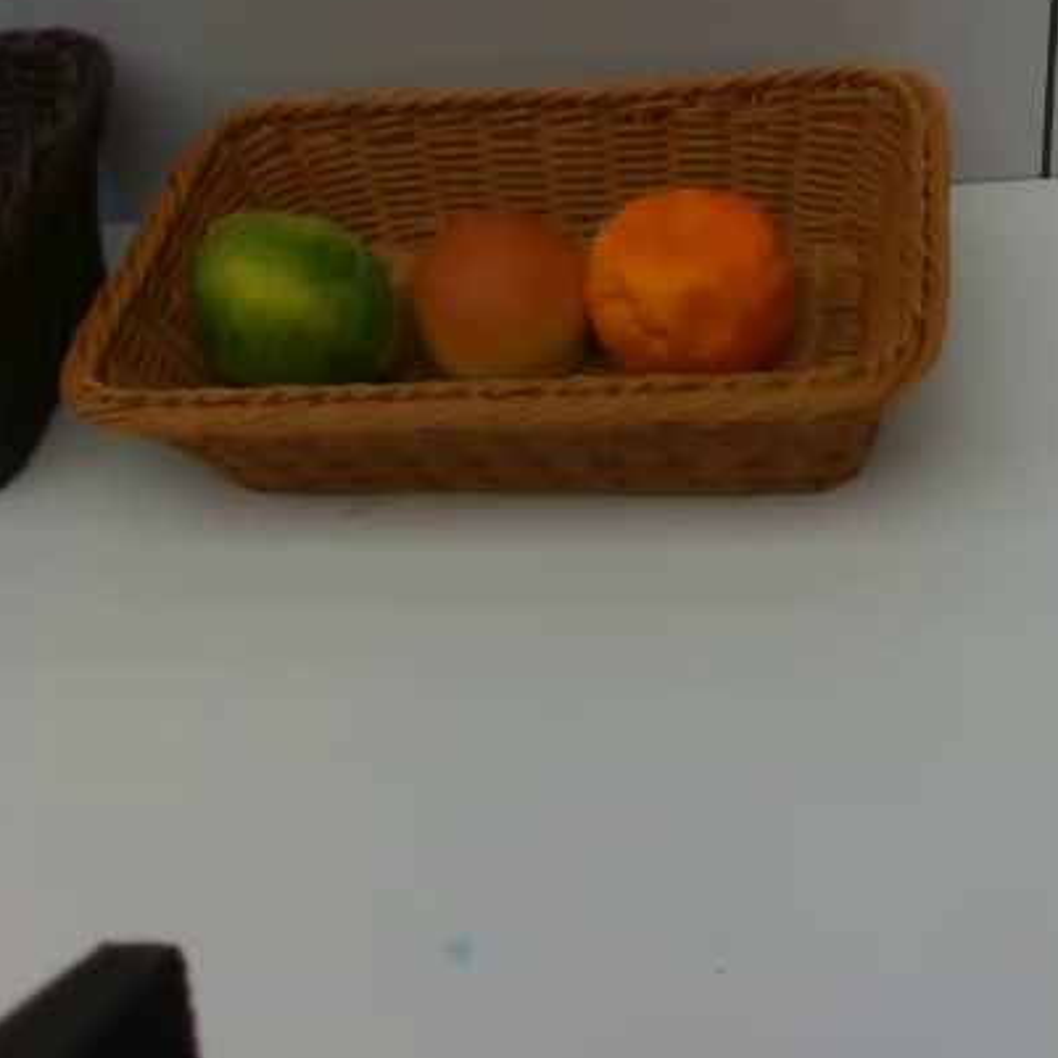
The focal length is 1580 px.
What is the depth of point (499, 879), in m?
0.453
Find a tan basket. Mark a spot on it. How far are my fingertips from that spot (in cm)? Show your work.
Where the fingertips would meet: at (767, 1013), depth ≈ 12.0 cm
Tan basket: at (529, 436), depth ≈ 52.0 cm
Forward = object depth − fingertip depth = 52.0 − 12.0 = 40.0 cm
Right of the fingertips ≈ -6.2 cm
Down from the fingertips ≈ -8.6 cm
Straight-line distance = √(forward² + right² + down²) = √(40.0² + (-6.2)² + (-8.6)²) = 41.4 cm
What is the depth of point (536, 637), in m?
0.518
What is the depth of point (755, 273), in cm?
54.6
